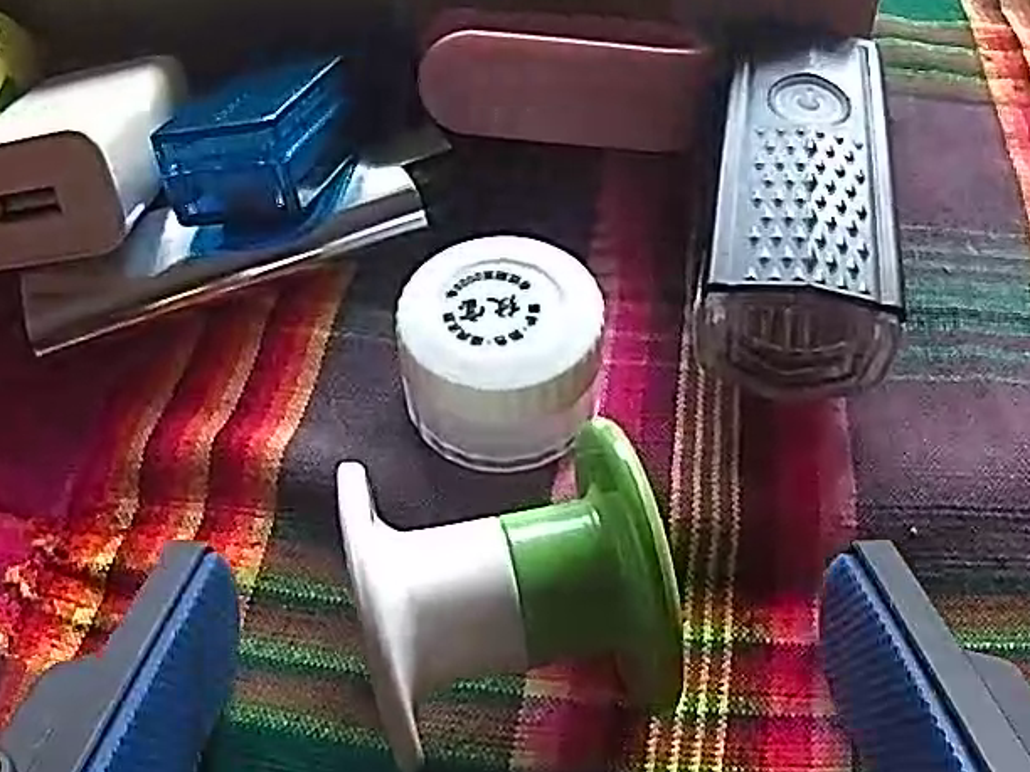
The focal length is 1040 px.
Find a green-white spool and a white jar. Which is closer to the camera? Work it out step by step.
Green-white spool: pixel (509, 591), depth ≈ 9.9 cm
White jar: pixel (504, 345), depth ≈ 12.8 cm
Comparison: 9.9 < 12.8
Closer to the camera: green-white spool
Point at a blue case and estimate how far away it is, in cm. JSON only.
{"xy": [258, 135], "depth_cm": 14.0}
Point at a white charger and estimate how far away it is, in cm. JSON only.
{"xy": [58, 185], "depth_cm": 14.1}
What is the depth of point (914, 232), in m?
0.163
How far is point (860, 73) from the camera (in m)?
0.157
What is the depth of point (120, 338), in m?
0.152
